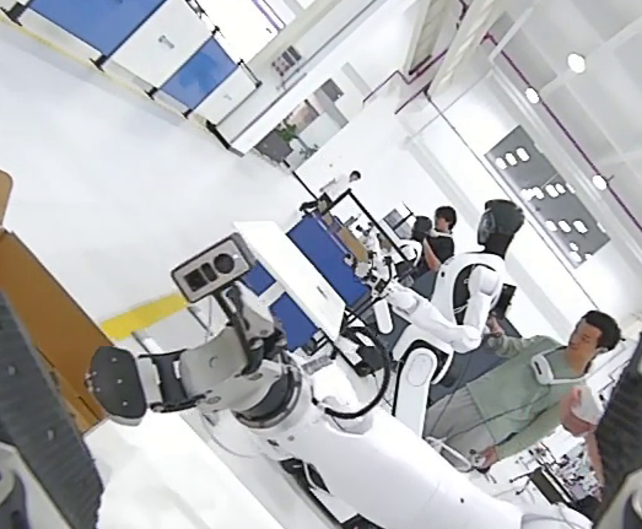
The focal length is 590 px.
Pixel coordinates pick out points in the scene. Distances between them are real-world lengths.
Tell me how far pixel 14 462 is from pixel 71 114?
4.140 meters

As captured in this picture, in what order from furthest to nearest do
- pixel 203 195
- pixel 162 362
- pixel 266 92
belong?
pixel 266 92 → pixel 203 195 → pixel 162 362

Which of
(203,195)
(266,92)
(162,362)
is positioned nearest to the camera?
(162,362)

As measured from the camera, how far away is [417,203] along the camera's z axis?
7.058 meters

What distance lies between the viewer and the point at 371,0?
17.921 ft

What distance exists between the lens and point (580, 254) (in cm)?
673.8

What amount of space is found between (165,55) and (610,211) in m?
5.067

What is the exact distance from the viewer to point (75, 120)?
3764 mm

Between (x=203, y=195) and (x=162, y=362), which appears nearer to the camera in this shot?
(x=162, y=362)

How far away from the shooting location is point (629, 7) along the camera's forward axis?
4.789m

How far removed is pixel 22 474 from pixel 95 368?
1.166 ft

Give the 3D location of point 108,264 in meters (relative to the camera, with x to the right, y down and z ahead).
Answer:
(-0.964, 0.001, 2.686)

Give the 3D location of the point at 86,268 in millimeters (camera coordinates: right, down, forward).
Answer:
(-975, 16, 2458)

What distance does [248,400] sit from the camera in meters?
0.453

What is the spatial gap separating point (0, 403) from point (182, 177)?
5.053m

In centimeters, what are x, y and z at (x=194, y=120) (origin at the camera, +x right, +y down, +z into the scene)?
(-144.9, -164.3, 689.7)

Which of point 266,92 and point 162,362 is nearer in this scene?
point 162,362

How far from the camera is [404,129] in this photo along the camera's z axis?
23.456 ft

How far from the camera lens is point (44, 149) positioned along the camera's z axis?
3.029 metres

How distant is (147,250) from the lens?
3.169 metres

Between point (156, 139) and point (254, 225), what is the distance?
3.256 m

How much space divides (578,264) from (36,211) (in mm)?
5956
